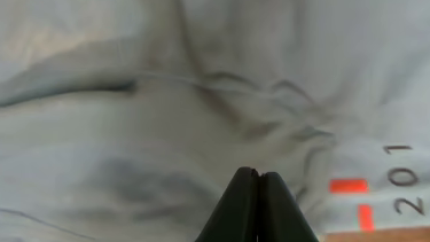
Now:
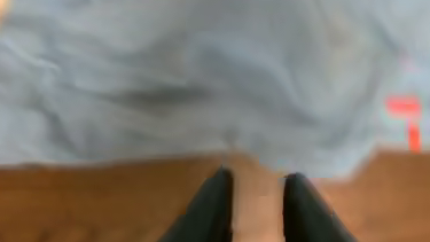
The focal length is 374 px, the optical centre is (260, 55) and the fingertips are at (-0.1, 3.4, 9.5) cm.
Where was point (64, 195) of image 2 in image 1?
out of view
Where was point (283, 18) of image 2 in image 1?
[187, 119]
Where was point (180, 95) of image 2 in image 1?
[101, 210]
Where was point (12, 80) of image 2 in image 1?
out of view
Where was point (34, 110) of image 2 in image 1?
out of view
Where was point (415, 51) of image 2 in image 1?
[354, 128]
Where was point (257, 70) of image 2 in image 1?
[172, 176]
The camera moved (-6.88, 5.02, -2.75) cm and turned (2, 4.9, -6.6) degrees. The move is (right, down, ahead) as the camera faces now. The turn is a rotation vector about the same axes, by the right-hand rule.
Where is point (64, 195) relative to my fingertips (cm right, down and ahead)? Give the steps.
Match in image 1: out of view, so can't triangulate
Depth ≈ 23.7 cm
Right of the camera ≈ -12.6 cm
Down from the camera ≈ 9.0 cm
From the fingertips = (right, down, depth) - fingertips = (-12.6, 9.0, 23.7) - (-0.1, 3.4, 9.5) = (-12.5, 5.6, 14.2) cm
Would closing now pinch that exact spot? no
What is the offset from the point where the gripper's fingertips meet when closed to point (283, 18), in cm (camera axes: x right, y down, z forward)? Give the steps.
Match in image 1: (187, 119)
Lens distortion: small
Without the rotation = (187, 119) rotated by (-2, -4.9, 6.6) degrees = (145, 123)
Disparity in x = 145 - 283 = -138 px
Pixels from centre = 145 - 260 = -115 px
Depth = (focal length · move right - pixels from centre · move ahead) / disparity = (374 · (-6.88) - (-115) · (-2.75)) / (-138) = (-2573.12 - 316.25) / (-138) = -2889.37 / (-138) = 20.9 cm
Right of the camera = (x - centre x) · depth / focal length = (283 - 260) · 20.9 / 374 = 1.3 cm
Down from the camera = (y - centre y) · depth / focal length = (18 - 55) · 20.9 / 374 = -2.1 cm
From the fingertips = (right, down, depth) - fingertips = (1.3, -2.1, 20.9) - (-0.1, 3.4, 9.5) = (1.4, -5.5, 11.4) cm
Would closing now pinch that exact spot? no
